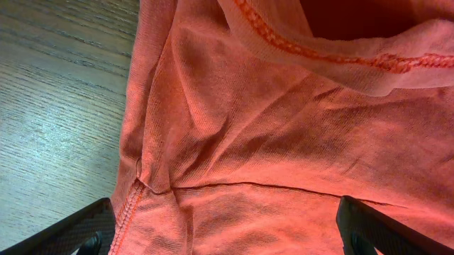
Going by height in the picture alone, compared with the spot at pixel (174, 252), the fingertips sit higher.
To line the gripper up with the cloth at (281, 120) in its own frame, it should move 2.7 centimeters right and 2.7 centimeters up.
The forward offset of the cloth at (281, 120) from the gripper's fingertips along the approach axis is 3.1 centimeters.
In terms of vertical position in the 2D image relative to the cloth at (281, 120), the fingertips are further down.
